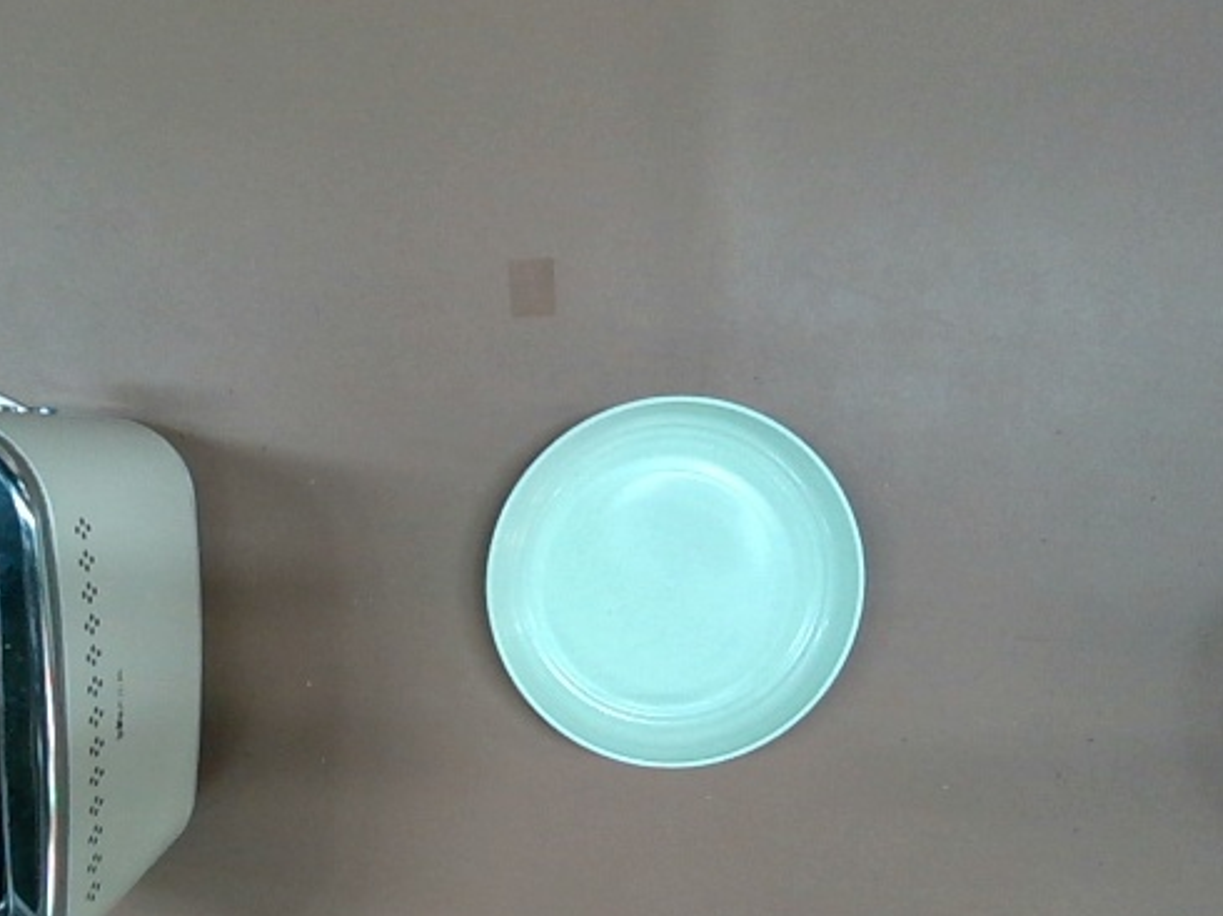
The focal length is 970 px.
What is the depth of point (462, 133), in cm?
50.2
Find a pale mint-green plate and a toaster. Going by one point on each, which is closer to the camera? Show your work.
Pale mint-green plate: pixel (672, 580), depth ≈ 52.7 cm
Toaster: pixel (106, 662), depth ≈ 41.1 cm
Comparison: 41.1 < 52.7
Closer: toaster
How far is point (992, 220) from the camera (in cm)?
50.0
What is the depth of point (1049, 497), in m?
0.521
